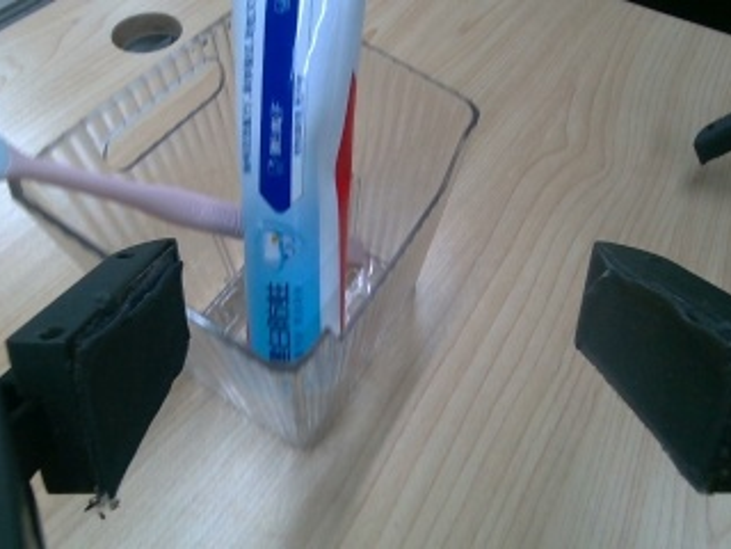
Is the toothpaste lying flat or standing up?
It is standing upright in the container.
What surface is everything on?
A light wood-grain tabletop.
For this image, determine the depth of the pink toothbrush located at column 97, row 181. Report lengths in m.
0.138
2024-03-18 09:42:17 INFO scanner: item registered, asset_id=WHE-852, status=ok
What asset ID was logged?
WHE-852
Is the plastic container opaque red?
No, it's clear.
